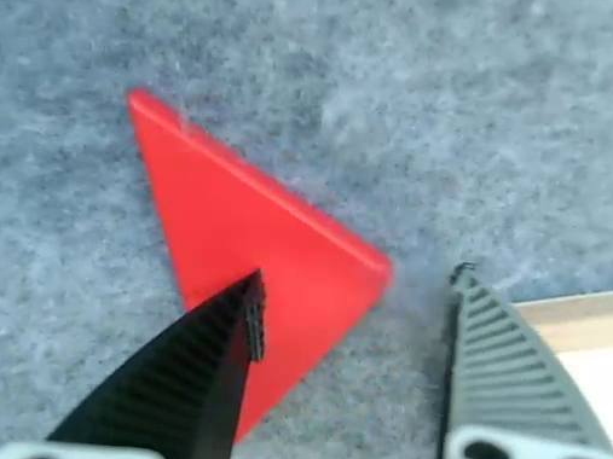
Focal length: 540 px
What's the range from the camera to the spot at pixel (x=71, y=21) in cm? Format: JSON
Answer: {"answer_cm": 9.9}
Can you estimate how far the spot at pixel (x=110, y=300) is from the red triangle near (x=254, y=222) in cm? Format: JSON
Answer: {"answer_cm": 4.1}
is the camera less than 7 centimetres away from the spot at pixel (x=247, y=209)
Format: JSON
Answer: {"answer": false}
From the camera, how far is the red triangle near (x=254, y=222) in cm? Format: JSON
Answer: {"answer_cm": 11.6}
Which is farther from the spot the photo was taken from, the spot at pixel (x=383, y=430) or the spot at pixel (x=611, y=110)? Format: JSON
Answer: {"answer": "spot at pixel (x=383, y=430)"}
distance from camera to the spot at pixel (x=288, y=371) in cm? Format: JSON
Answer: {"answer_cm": 13.5}
